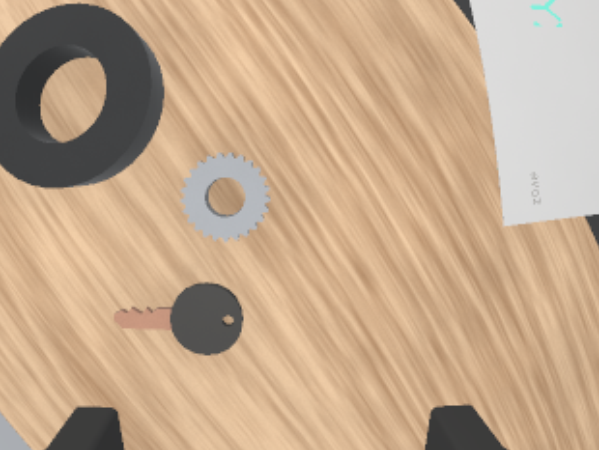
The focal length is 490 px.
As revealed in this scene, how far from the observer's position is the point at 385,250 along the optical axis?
169 millimetres

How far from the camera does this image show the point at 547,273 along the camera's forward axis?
0.174 meters

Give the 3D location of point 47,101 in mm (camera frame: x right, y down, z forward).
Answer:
(-88, -48, 155)

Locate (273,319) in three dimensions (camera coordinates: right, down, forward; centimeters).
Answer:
(-0.9, 3.3, 16.9)

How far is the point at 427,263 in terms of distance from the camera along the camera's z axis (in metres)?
0.170

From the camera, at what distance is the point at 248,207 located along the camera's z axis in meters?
0.155

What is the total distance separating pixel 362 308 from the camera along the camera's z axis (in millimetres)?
170

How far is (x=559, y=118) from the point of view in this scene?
0.550 feet

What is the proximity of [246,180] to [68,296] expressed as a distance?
0.256ft

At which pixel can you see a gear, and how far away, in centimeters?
(201, 197), 15.3 centimeters

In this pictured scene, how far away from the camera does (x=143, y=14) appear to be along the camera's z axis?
0.154 metres

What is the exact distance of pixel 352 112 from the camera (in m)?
0.163

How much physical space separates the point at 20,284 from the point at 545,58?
21.6 centimetres

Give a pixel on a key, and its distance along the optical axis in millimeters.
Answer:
(194, 319), 163 millimeters
